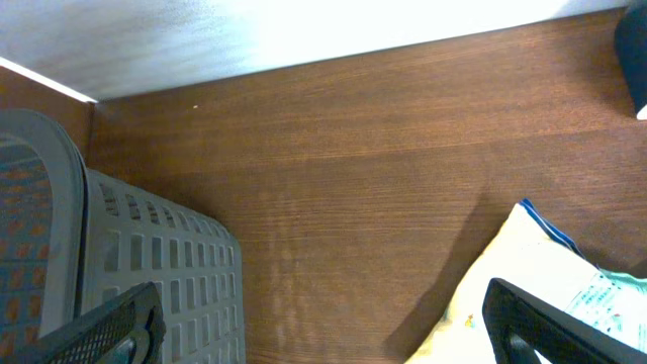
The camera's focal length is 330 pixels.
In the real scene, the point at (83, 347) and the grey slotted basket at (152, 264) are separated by 9.3 in, point to point.
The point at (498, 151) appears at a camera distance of 15.5 in.
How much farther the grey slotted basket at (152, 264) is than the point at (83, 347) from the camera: 8.4 in.
